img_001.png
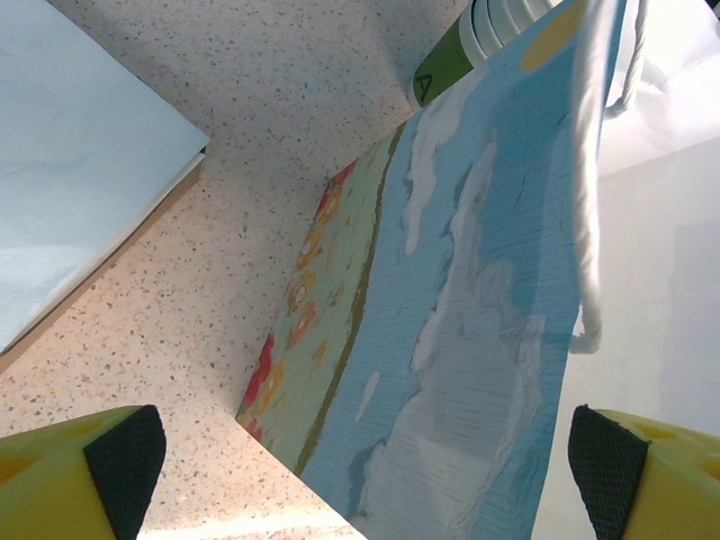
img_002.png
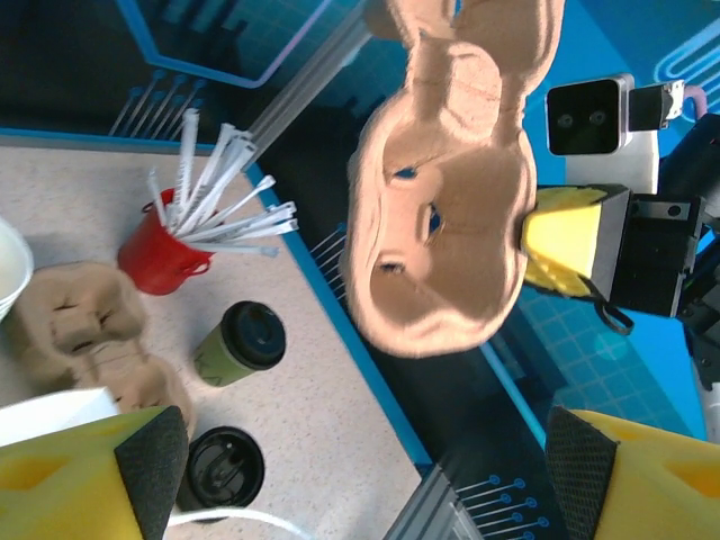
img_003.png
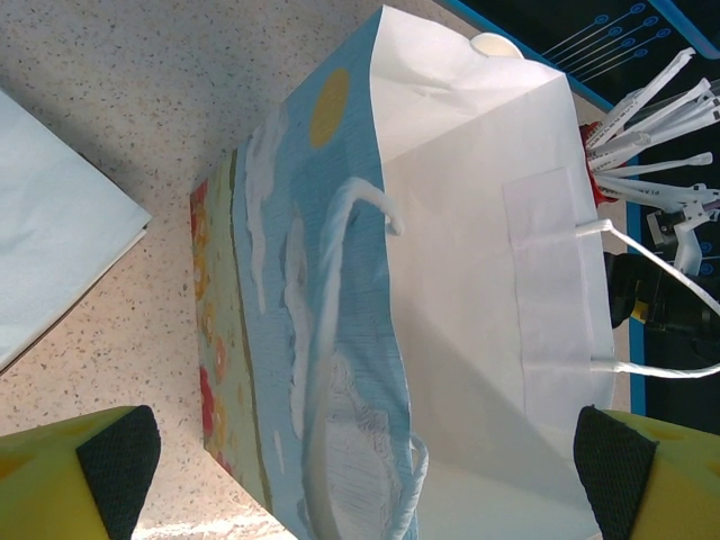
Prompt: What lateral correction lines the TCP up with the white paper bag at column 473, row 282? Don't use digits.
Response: right: sixty-five millimetres

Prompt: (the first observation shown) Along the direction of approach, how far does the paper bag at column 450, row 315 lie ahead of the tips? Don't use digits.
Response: fifty-seven millimetres

